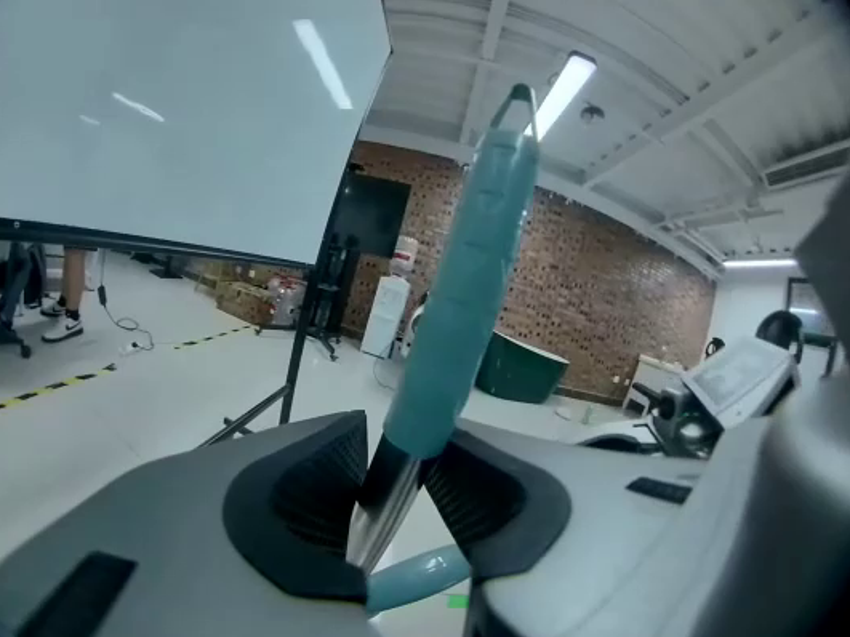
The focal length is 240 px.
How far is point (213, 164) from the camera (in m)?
0.28
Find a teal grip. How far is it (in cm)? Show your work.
Location: (468, 290)
Opposite edges: (442, 262), (507, 284)
Size in the image = √((507 - 442)² + (284 - 262)²) = 69 px
Real size ≈ 2.1 cm
Distance = focal length × real size / size in the image = 240 × 2.1 / 69 = 7.3 cm
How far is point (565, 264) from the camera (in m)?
2.64
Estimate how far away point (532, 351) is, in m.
2.16
